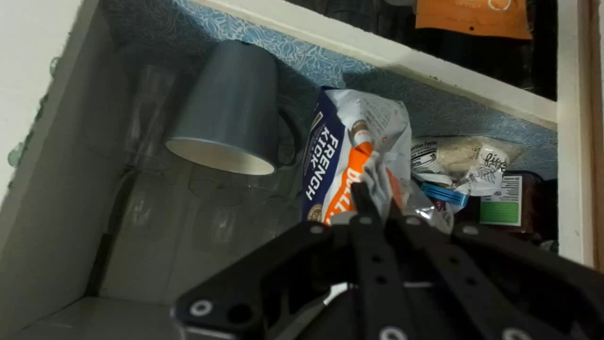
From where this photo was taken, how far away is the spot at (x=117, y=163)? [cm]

~43.0 centimeters

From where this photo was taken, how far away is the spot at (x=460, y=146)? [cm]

~39.1 centimeters

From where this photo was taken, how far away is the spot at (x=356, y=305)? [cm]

~8.5 centimeters

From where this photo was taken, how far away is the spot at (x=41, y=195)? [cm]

~25.8 centimeters

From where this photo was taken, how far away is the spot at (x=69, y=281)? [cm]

~38.3 centimeters

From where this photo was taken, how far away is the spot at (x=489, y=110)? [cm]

~33.5 centimeters

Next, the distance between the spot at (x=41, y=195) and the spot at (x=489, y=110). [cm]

~39.0 centimeters

